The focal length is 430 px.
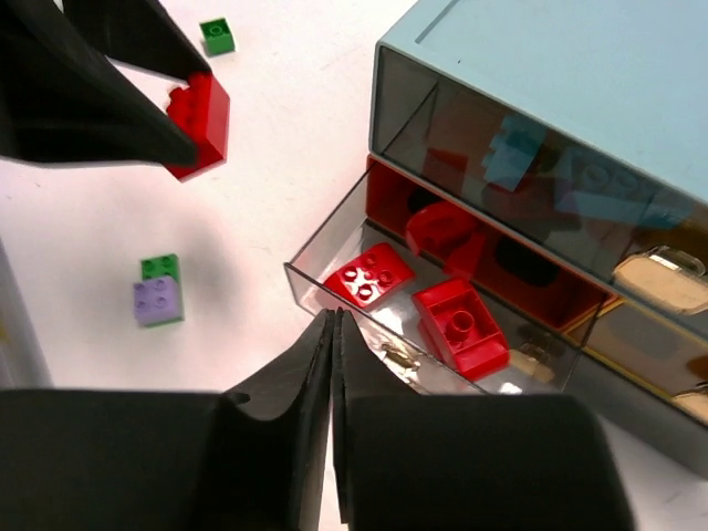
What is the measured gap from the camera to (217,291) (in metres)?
0.391

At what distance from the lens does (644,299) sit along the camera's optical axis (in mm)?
224

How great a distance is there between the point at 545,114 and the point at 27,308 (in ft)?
1.418

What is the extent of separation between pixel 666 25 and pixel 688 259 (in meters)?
0.115

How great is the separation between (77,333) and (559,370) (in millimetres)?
396

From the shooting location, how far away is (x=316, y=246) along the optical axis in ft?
0.870

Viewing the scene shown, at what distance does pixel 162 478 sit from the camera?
0.098 ft

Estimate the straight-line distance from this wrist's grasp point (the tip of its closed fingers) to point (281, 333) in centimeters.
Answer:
23.7

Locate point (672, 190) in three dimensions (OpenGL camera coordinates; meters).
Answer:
(0.125, 0.032, -0.169)

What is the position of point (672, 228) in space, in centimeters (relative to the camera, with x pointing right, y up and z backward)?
(13.5, 1.9, -18.3)

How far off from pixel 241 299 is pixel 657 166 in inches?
12.52

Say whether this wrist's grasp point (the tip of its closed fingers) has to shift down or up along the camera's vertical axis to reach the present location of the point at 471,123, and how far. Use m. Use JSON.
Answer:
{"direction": "up", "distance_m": 0.086}

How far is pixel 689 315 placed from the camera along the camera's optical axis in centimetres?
21.6

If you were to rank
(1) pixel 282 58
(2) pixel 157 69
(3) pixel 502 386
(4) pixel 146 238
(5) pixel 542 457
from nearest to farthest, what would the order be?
(5) pixel 542 457, (2) pixel 157 69, (3) pixel 502 386, (4) pixel 146 238, (1) pixel 282 58

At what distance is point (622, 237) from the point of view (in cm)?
20.2

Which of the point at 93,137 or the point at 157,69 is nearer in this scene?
the point at 93,137

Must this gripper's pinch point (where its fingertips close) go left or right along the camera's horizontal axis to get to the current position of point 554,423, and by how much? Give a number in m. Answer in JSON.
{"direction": "right", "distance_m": 0.021}

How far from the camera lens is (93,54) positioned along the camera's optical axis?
175 millimetres

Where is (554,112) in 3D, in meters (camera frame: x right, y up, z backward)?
(0.084, 0.067, -0.180)

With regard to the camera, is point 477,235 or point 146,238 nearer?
point 477,235

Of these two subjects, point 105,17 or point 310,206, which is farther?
point 310,206

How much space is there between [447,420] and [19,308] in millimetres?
462

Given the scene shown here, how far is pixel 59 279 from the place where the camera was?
39.2 cm

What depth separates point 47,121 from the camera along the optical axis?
0.628 ft

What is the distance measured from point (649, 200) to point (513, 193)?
6.0 centimetres

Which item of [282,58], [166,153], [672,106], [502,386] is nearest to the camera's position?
[672,106]

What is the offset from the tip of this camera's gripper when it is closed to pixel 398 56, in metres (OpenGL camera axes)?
(0.026, 0.114, -0.046)
